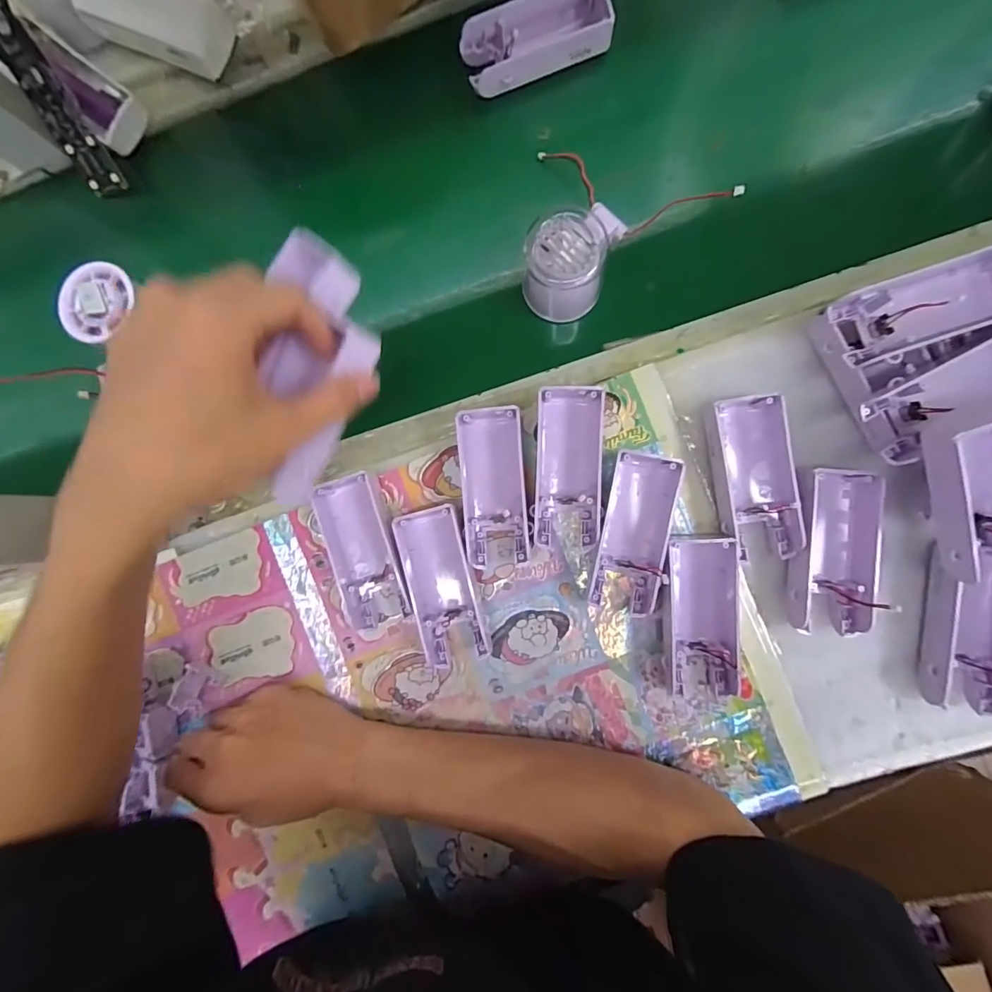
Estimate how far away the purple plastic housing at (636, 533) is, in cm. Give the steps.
Endpoints: (663, 458), (631, 615)
True size ~ 11.0 cm
Size in the image = sqrt((663 - 631)**2 + (615 - 458)**2) = 160 px
Focal length ~ 460 px
Depth = focal length * true size / size in the image = 460 * 11.0 / 160 = 31.6 cm
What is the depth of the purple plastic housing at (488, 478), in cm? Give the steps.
Endpoints: (489, 408), (503, 562)
True size ~ 11.0 cm
Size in the image = sqrt((503 - 489)**2 + (562 - 408)**2) = 155 px
Depth = focal length * true size / size in the image = 460 * 11.0 / 155 = 32.6 cm
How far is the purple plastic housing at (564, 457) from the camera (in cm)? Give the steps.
Endpoints: (588, 386), (583, 546)
True size ~ 11.1 cm
Size in the image = sqrt((588 - 583)**2 + (546 - 386)**2) = 160 px
Depth = focal length * true size / size in the image = 460 * 11.1 / 160 = 31.9 cm
